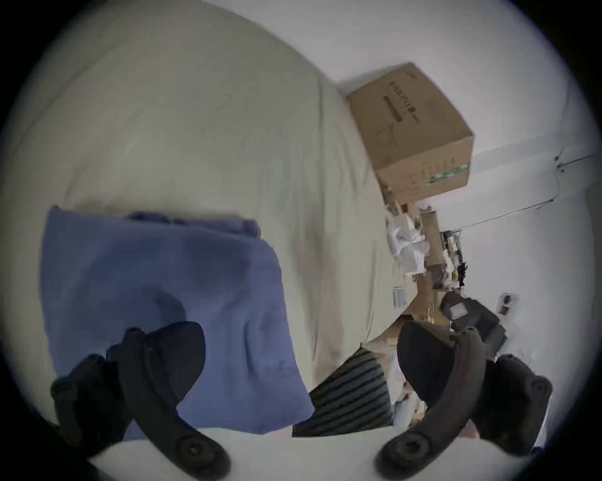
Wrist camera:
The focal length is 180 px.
the surface at (321, 115) depth (from camera) (cm) ... 46.8
the surface at (389, 298) depth (from camera) (cm) ... 53.5
the surface at (291, 175) depth (from camera) (cm) ... 27.7
the surface at (322, 92) depth (from camera) (cm) ... 57.0
the surface at (346, 318) depth (from camera) (cm) ... 31.9
the surface at (195, 131) depth (from camera) (cm) ... 15.8
the surface at (389, 298) / the surface at (291, 175) distance (cm) ... 50.6
distance camera to the surface at (176, 129) (cm) ... 13.9
